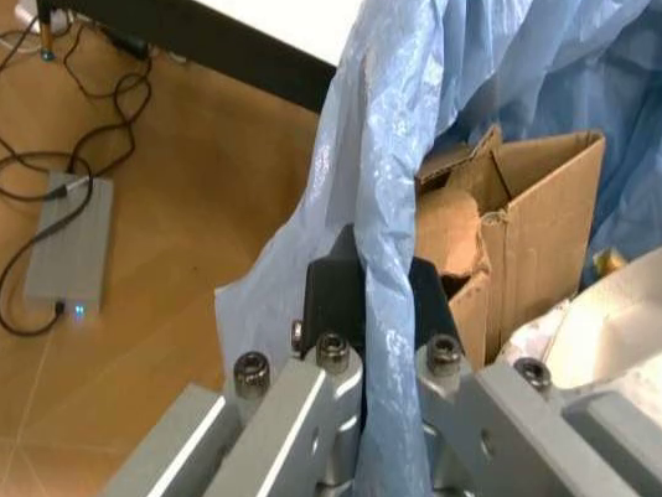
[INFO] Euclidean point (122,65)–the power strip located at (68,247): 21.4 inches
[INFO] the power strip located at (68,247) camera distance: 34.6 inches
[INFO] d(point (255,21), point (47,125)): 41.1 inches
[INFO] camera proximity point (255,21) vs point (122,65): Point (255,21)
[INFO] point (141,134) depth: 45.0 inches
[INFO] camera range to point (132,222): 39.8 inches
